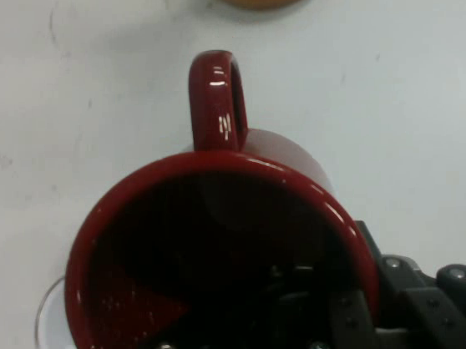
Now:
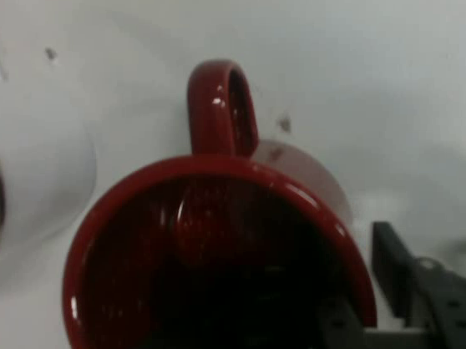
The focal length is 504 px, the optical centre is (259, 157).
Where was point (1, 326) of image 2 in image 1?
out of view
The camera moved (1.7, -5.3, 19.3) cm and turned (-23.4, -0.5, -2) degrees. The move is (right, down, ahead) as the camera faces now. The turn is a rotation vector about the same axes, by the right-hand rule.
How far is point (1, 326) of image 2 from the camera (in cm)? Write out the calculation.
In image 1: out of view, so can't triangulate
Depth by eye ≈ 27.1 cm
